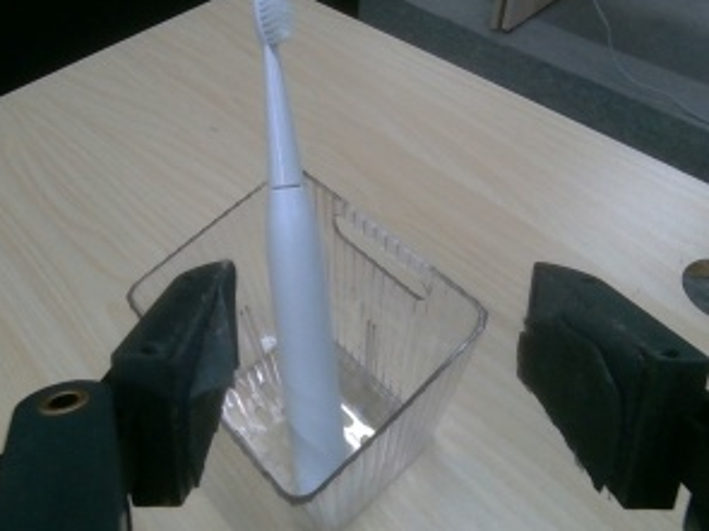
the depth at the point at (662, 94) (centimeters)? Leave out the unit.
151.3
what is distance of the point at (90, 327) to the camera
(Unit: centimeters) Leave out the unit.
31.7
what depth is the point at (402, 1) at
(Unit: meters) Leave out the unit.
1.874
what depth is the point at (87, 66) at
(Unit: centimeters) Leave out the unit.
49.6
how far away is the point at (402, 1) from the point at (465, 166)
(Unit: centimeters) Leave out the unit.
172.1
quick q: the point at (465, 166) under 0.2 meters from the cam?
No.
